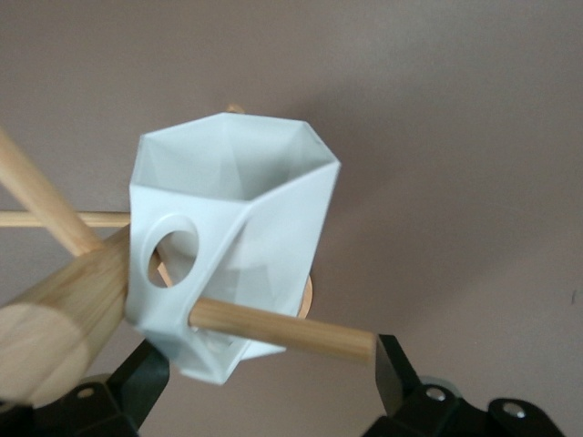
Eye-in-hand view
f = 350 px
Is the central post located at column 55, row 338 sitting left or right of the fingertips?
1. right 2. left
2

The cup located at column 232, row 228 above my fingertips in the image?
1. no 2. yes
2

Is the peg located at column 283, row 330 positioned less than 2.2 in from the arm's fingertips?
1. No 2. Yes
1

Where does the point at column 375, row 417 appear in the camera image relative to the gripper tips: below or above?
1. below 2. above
1

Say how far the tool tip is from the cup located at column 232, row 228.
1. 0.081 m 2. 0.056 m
1

